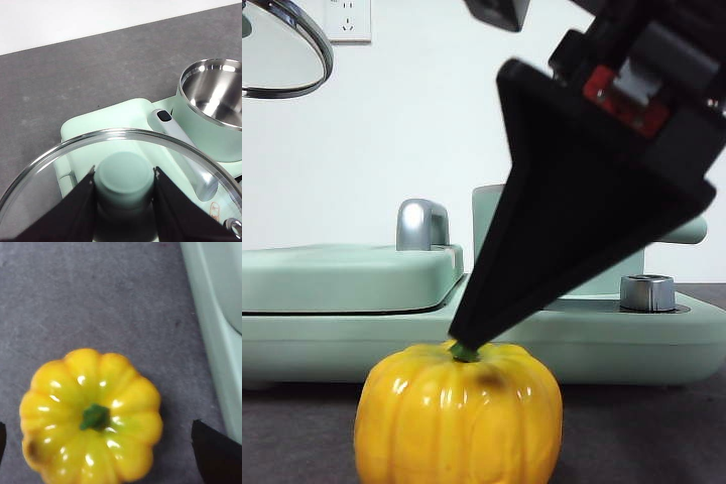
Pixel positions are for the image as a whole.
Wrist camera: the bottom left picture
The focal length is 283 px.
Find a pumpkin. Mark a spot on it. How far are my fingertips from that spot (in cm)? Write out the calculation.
Where the fingertips would meet: at (101, 431), depth ≈ 12.3 cm
Pumpkin: at (91, 420), depth ≈ 13.3 cm
Ahead = object depth − fingertip depth = 13.3 − 12.3 = 1.0 cm
Right of the fingertips ≈ -0.5 cm
Down from the fingertips ≈ -0.3 cm
Distance = √(ahead² + right² + down²) = √(1.0² + (-0.5)² + (-0.3)²) = 1.2 cm
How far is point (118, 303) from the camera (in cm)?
21.7
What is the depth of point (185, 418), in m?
0.195
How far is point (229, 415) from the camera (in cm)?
15.8
